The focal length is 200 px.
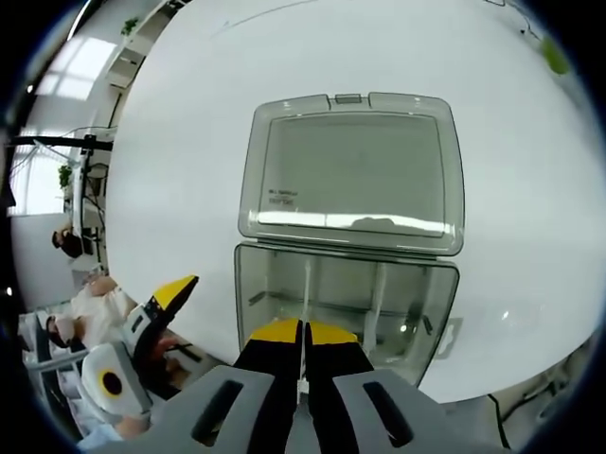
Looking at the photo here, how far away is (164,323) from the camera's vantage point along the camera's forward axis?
0.467ft

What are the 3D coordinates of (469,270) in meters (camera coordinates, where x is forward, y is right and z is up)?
(0.128, 0.143, -0.034)

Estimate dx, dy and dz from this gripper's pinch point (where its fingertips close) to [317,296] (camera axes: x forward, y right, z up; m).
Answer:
(0.048, 0.008, 0.003)

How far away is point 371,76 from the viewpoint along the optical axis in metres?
0.142

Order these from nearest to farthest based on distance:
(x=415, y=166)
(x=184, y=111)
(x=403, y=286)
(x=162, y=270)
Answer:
(x=415, y=166) < (x=403, y=286) < (x=184, y=111) < (x=162, y=270)

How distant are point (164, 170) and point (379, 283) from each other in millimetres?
324

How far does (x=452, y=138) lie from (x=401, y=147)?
0.134ft

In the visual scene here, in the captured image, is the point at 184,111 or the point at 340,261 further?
the point at 184,111

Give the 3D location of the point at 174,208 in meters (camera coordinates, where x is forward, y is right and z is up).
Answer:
(0.237, -0.181, 0.032)

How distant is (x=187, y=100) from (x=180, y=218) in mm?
191

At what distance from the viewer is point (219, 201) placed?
20.6cm

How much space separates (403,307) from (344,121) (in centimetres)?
16.0

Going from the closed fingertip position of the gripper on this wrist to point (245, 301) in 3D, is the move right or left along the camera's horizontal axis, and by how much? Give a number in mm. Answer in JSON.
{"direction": "left", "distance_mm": 53}

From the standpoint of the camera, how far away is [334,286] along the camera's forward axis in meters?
0.168

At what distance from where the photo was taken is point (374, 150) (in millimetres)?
129

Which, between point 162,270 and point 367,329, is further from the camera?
point 162,270

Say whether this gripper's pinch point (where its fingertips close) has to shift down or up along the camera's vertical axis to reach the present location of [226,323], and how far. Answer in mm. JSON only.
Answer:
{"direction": "down", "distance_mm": 52}

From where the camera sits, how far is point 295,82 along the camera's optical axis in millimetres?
167

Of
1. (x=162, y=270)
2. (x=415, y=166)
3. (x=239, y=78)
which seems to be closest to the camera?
(x=415, y=166)

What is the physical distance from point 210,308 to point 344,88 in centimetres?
29.4

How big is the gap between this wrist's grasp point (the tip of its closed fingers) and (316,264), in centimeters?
5.8

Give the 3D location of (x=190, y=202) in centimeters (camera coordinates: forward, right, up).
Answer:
(22.3, -14.3, 3.6)

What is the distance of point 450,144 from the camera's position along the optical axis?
0.104 m

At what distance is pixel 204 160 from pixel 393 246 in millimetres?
224

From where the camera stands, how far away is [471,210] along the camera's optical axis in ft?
0.410

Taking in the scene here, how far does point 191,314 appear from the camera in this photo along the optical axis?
0.793 ft
